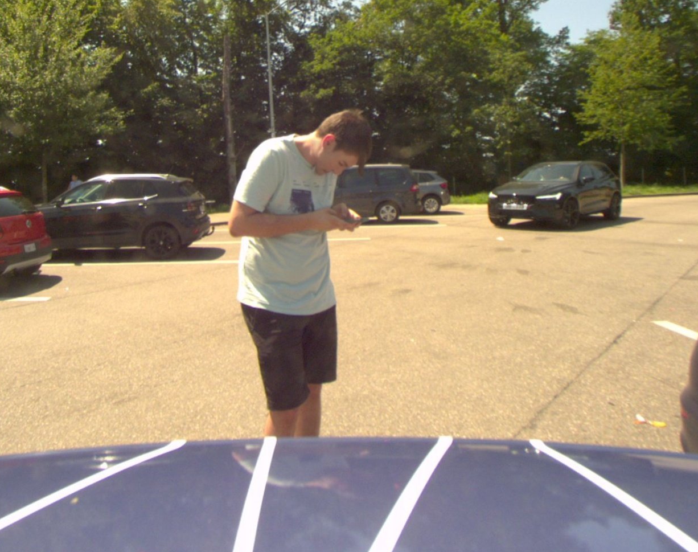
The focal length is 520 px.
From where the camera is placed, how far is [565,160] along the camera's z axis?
36.0m

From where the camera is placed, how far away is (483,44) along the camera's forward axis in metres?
29.5

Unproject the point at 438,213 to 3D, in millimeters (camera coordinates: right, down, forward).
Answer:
(2849, -2145, 17775)

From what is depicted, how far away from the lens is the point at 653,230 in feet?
45.3

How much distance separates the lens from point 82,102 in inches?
565

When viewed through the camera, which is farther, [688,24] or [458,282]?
[688,24]

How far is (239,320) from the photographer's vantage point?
2.09 metres

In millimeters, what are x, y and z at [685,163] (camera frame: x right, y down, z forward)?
(23086, -8206, 39363)

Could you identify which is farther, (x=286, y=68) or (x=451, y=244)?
(x=286, y=68)

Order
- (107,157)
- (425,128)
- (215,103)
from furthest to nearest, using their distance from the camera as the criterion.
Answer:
(425,128)
(215,103)
(107,157)

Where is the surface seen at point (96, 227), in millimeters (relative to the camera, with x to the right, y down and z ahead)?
(-4646, -844, 8938)

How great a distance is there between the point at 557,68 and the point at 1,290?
3858 centimetres

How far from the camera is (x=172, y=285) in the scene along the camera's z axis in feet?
25.6

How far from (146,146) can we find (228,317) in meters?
22.1

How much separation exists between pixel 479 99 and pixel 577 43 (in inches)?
805

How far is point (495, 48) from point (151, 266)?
1124 inches

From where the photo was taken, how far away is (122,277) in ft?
27.3

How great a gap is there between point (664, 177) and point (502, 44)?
18.4 metres

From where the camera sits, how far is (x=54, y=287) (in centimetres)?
760

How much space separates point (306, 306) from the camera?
7.15ft

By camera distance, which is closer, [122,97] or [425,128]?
[122,97]

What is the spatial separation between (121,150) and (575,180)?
16313mm

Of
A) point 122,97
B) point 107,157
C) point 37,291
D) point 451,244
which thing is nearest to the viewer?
point 37,291
